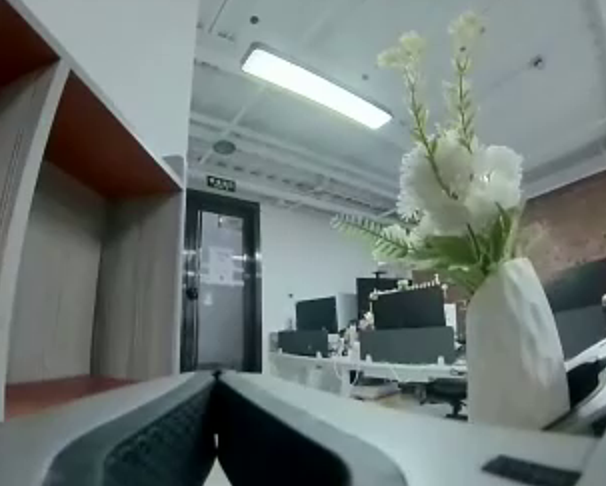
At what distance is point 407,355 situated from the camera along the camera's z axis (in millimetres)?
2179

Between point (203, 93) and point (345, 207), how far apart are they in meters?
2.654

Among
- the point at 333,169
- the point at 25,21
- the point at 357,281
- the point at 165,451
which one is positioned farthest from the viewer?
the point at 357,281

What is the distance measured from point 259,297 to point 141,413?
3.532 meters

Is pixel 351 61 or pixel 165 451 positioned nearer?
pixel 165 451

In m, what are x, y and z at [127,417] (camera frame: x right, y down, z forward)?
(-0.047, 0.051, 0.069)

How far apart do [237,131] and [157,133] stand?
7.040 ft

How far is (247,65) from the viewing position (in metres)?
1.515

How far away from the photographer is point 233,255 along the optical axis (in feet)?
11.719

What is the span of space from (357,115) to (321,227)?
8.041 ft

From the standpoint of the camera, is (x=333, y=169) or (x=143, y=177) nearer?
(x=143, y=177)

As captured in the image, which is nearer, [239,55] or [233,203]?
[239,55]

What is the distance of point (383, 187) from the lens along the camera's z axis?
391.5 cm

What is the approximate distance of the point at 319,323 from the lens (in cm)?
303.6

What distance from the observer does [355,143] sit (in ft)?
10.331

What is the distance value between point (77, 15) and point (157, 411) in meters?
0.794

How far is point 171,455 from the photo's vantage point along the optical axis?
74 millimetres

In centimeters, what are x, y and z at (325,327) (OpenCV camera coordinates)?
(22.9, 80.9, 296.5)

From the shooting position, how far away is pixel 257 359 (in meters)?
3.334

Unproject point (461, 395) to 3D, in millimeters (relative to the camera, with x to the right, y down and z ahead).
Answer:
(1381, 1253, 2445)

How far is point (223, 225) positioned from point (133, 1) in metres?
3.118

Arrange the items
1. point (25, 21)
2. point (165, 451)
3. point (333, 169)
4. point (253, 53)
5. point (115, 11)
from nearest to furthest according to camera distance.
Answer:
point (165, 451), point (25, 21), point (115, 11), point (253, 53), point (333, 169)

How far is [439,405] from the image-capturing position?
315.4 centimetres
